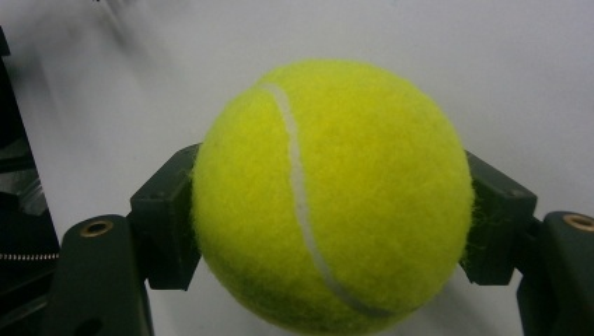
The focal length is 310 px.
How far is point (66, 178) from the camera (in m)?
0.210
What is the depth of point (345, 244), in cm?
5.6
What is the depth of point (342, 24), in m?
0.179
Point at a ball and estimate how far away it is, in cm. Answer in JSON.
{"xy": [329, 195], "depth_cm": 5.6}
